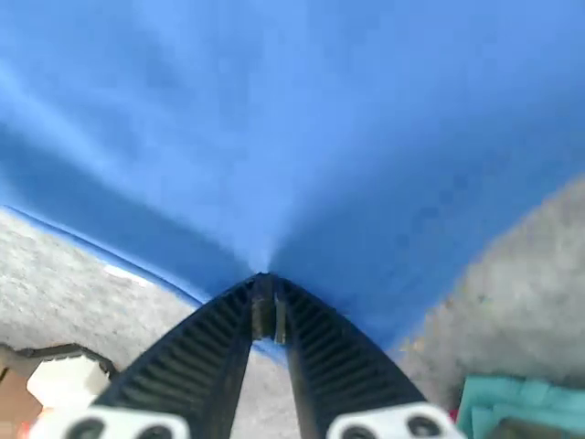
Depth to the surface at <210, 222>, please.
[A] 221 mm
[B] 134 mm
B
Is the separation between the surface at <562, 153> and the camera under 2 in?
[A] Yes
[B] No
B
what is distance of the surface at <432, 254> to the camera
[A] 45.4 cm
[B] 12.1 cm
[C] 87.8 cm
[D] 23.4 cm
B
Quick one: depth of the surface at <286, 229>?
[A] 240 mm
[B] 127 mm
B
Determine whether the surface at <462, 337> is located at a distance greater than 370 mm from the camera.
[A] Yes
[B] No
B
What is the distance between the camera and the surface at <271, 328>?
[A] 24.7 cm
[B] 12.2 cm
B
